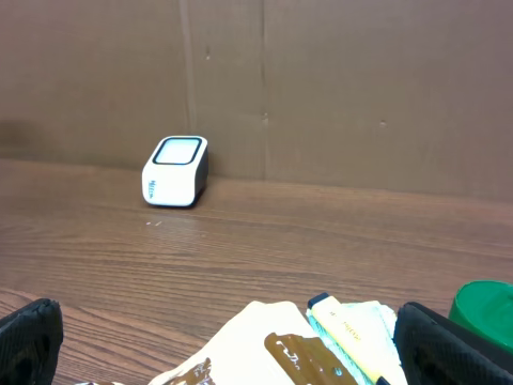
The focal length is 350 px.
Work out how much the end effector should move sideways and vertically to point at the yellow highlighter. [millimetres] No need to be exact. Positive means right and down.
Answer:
(+89, +148)
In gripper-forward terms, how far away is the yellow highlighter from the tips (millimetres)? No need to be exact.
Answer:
143
